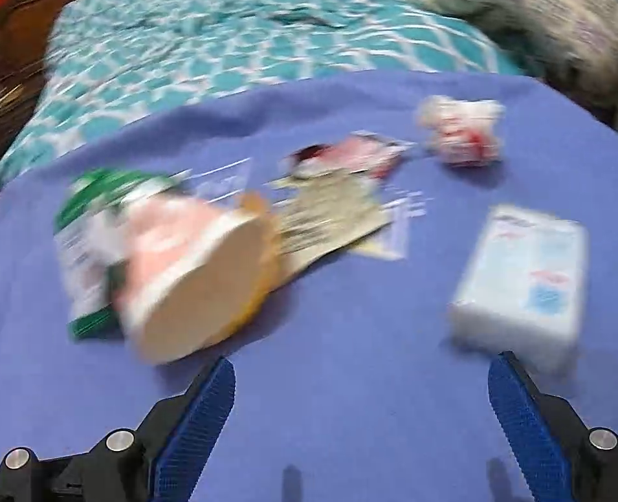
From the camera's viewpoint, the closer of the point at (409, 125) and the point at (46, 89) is the point at (409, 125).
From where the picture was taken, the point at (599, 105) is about 0.53 meters away.
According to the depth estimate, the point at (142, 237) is 0.20 meters from the camera.
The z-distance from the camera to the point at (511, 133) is 0.36 meters.
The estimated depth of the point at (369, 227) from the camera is 0.26 meters.
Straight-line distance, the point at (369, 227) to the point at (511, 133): 0.22 meters.
